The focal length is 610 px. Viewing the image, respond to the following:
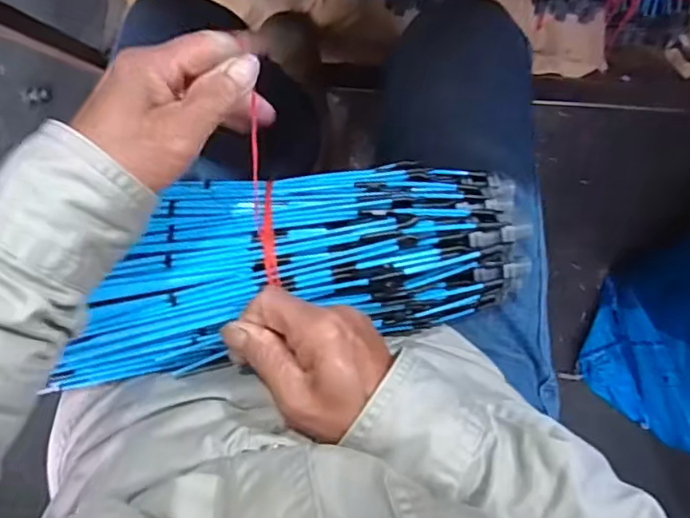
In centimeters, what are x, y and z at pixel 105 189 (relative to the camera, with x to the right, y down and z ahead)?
(-10.4, -3.0, 26.6)

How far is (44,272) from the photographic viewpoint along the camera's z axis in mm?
260

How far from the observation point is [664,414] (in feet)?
3.09

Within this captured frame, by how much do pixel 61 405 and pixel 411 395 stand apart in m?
0.27

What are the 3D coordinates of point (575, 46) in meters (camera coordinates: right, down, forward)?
(0.297, -0.273, 0.790)

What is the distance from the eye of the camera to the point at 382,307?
37.1 cm

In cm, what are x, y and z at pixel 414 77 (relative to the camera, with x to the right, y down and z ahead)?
(5.3, -13.9, 47.3)

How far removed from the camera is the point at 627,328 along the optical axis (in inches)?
37.18

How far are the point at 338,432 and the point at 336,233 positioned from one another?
0.356ft

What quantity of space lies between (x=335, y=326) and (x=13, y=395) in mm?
149

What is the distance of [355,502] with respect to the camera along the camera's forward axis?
24.2 centimetres

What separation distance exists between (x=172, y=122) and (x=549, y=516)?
25.4cm

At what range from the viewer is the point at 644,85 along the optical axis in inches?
36.40

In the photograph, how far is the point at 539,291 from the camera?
0.45 meters

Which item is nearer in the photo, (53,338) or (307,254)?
(53,338)

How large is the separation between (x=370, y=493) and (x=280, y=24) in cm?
69.4

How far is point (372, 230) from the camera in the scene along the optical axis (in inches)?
13.60

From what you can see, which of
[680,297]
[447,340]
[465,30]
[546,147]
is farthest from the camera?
[546,147]

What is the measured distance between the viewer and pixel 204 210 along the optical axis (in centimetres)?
36.7

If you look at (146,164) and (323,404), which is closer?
(146,164)

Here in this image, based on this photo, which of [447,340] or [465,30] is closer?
[447,340]

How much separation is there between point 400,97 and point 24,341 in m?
0.33

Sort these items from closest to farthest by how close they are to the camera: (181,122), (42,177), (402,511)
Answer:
(402,511)
(42,177)
(181,122)
